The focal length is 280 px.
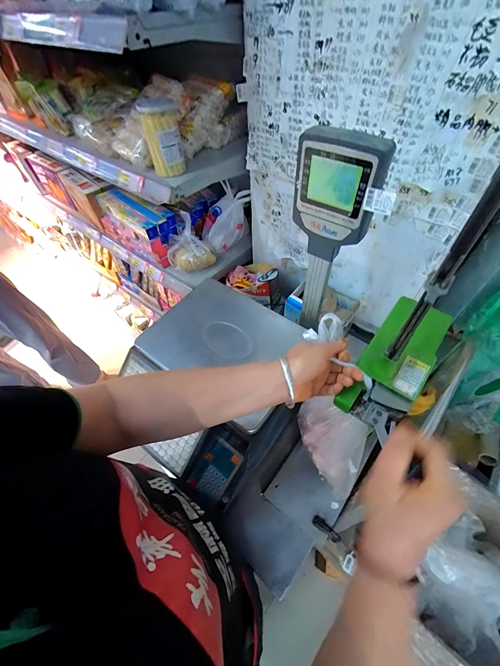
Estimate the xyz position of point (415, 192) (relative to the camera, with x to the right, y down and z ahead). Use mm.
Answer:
(312, -265, 520)

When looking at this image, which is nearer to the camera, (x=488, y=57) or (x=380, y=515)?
(x=380, y=515)

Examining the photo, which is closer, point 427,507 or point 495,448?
point 427,507

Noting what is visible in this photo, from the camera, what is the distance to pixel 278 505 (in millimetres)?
572

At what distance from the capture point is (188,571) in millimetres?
226

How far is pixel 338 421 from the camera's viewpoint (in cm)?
47.5

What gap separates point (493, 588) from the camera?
1.983 feet

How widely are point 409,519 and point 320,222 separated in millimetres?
403

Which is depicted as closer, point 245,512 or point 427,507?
point 427,507

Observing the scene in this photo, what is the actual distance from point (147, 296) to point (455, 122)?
1189 mm

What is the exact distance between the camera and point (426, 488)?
0.249m

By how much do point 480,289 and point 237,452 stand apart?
65.6 centimetres

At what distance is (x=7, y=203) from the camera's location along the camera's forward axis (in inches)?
69.71

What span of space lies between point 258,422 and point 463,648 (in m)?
0.703

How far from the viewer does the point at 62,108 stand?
0.799m

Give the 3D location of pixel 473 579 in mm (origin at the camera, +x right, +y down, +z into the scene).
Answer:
(502, 552, 619)

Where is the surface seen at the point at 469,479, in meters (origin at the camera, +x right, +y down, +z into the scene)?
(0.546, 0.366, 0.688)

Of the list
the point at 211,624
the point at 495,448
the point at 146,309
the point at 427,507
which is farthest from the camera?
the point at 146,309

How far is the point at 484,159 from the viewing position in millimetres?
432

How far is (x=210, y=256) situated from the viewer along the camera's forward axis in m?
0.872

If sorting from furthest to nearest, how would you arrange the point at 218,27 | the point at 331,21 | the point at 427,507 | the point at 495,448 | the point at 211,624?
1. the point at 495,448
2. the point at 218,27
3. the point at 331,21
4. the point at 427,507
5. the point at 211,624

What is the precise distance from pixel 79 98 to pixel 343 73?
2.364 feet

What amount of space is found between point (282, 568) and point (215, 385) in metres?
0.412
